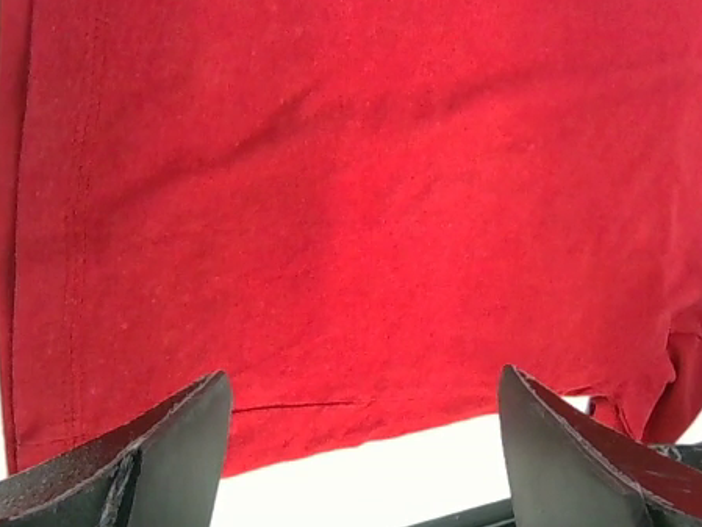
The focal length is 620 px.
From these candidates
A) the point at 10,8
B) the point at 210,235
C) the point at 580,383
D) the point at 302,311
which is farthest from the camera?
the point at 580,383

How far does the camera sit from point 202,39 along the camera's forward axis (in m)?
0.25

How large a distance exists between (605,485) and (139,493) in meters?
0.07

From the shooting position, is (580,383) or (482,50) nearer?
(482,50)

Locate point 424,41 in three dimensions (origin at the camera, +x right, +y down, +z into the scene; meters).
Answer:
(0.036, -0.109, 0.309)

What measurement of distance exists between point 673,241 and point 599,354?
108 millimetres

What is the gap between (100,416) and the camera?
0.25m

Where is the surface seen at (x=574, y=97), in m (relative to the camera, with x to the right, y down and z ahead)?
(0.135, -0.100, 0.372)

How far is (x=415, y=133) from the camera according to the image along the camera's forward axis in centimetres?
31.4

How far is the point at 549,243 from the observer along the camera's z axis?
383 millimetres

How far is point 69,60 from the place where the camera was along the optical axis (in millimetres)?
228

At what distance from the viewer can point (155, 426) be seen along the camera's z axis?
102 mm

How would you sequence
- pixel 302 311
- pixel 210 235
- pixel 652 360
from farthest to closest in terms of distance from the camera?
pixel 652 360 → pixel 302 311 → pixel 210 235

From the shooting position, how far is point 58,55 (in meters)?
0.23

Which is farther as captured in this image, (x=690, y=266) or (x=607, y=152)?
(x=690, y=266)

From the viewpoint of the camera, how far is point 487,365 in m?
0.37

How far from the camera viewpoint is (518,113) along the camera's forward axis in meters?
0.35

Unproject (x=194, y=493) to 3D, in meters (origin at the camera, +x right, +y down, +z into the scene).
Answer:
(-0.030, 0.044, 0.116)

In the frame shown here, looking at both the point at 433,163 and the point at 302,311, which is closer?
the point at 302,311

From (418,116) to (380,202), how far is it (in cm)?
4.7

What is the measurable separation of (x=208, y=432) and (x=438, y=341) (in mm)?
234

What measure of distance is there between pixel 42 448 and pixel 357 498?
168 millimetres

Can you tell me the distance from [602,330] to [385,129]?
0.23 metres
